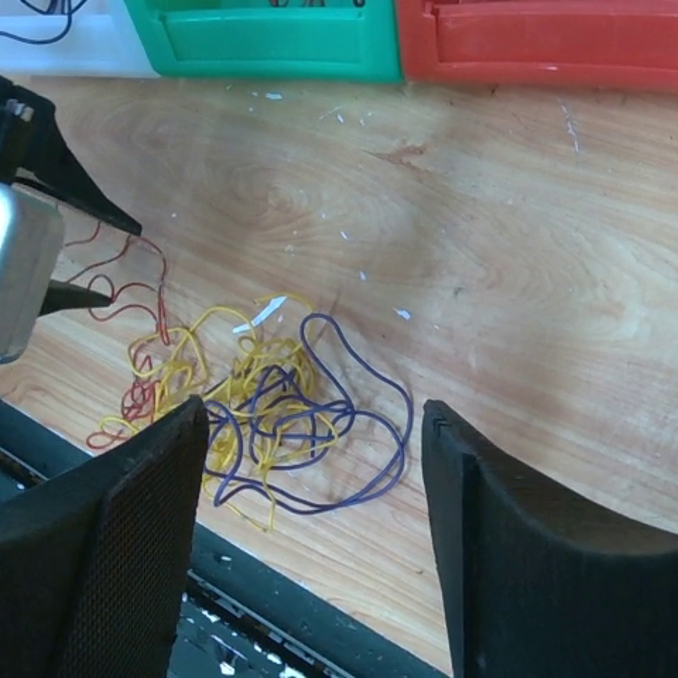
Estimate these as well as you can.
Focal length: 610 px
Relative to the hand, does the red bin near (664, 45) fall on the left or right? Right.
Is the gripper currently to the right of the green bin near (215, 38), so that it must move left? (yes/no) Yes.
How far forward must the end effector still travel before its fingertips come level with the red bin near (664, 45)? 122mm.
Tool tip moves 300mm along its heading. Still short of the green bin near (215, 38) afterwards? (yes/no) No.
